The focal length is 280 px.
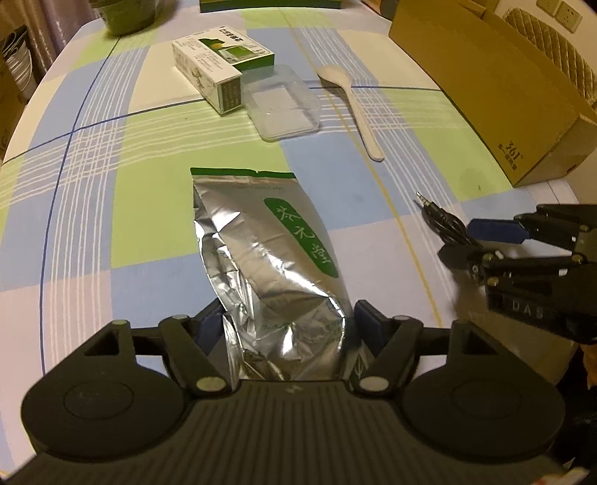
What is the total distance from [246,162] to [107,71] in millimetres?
283

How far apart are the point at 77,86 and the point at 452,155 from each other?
19.16 inches

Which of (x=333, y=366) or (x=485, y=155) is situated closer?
(x=333, y=366)

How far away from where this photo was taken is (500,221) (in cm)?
17.1

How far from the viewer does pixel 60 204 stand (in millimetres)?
185

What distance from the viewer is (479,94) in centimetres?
25.5

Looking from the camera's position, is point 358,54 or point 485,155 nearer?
point 485,155

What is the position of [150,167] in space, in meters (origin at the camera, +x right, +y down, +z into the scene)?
(-0.121, -0.060, 0.210)

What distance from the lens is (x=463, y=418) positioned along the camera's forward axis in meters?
0.04

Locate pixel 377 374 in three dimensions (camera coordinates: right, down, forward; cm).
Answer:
(2.2, 3.6, 6.4)

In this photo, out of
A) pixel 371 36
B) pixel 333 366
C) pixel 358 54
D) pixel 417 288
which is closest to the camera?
pixel 333 366

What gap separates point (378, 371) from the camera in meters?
0.07

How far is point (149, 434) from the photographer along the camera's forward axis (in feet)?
0.13

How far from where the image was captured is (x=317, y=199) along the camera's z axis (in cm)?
21.1

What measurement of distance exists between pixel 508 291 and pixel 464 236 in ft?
0.29

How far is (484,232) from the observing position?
0.18m

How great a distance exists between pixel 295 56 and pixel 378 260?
0.28 meters
